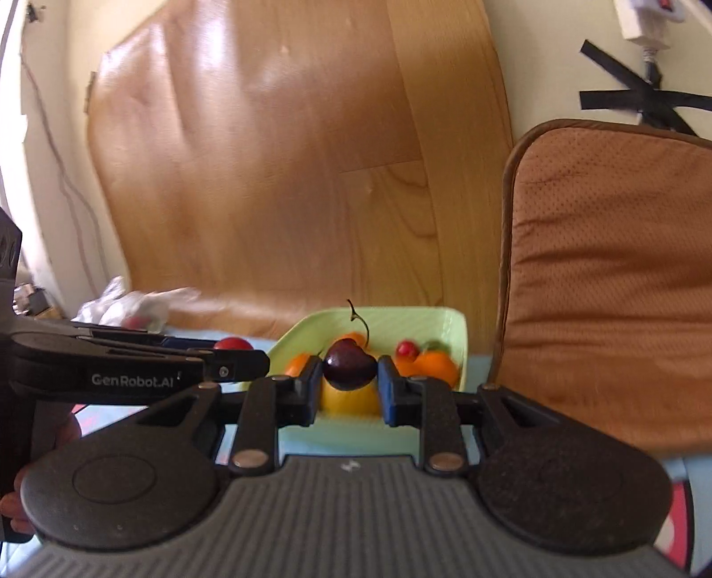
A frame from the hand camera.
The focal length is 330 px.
Input: What's the depth to the green basket at (370, 440), in inches? Roughly is fine. Answer in a sentence.
Output: The estimated depth of the green basket at (370, 440) from the camera is 8 in.
Input: What's the depth to the brown cushion at (614, 276), in inches? Roughly is fine. Answer in a sentence.
Output: The estimated depth of the brown cushion at (614, 276) from the camera is 10 in.
Input: What's the depth to point (177, 43), in inches? Roughly is fine. Answer in a sentence.
Output: The estimated depth of point (177, 43) from the camera is 13 in.
Input: What's the depth to point (380, 331), in inches? Roughly is fine. Answer in a sentence.
Output: The estimated depth of point (380, 331) from the camera is 14 in.
Input: What's the depth to the cherry at (348, 365), in inches? Roughly is fine. Answer in a sentence.
Output: The estimated depth of the cherry at (348, 365) from the camera is 5 in.
